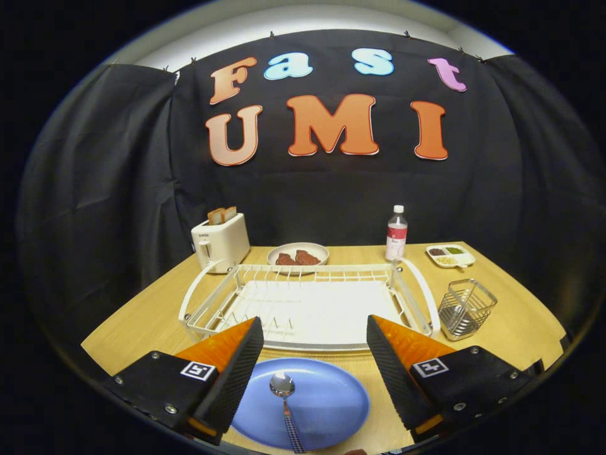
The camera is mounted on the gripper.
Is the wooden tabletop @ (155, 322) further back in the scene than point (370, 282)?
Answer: No.
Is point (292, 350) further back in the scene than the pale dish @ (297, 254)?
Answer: No.
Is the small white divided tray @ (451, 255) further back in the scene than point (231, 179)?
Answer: No.
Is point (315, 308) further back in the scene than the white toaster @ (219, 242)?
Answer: No.
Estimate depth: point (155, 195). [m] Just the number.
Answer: 0.781
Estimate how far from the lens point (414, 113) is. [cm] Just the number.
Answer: 58.9
